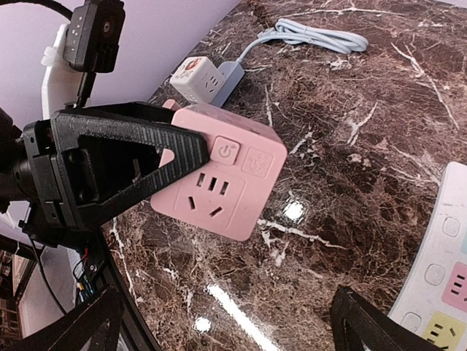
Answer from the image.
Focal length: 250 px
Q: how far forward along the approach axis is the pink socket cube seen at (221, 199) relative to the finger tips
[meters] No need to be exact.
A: About 0.05 m along the axis.
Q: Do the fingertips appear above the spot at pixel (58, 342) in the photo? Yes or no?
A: Yes.
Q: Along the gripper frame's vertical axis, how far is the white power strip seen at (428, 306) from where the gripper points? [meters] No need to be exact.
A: You'd move 0.06 m down.
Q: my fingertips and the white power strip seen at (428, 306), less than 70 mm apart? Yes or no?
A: No.
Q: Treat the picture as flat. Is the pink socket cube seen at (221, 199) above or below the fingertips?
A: In the picture, the pink socket cube seen at (221, 199) is above the fingertips.
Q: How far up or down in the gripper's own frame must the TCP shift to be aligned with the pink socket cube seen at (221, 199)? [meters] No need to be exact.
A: The gripper should go 0.02 m up.
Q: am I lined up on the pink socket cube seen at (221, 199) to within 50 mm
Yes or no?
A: Yes.
